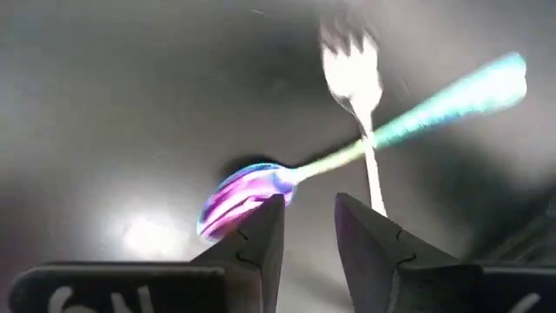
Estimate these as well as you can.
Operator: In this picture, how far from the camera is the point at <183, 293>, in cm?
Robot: The camera is 3.5 centimetres from the point at <183, 293>.
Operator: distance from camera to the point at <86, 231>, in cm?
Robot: Around 21.7 centimetres.
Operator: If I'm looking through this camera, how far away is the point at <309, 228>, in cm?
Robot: About 20.4 centimetres from the camera.
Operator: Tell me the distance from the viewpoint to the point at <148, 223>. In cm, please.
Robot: Depth: 21.0 centimetres.
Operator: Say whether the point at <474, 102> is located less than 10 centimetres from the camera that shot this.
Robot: no
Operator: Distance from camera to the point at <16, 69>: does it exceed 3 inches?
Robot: yes
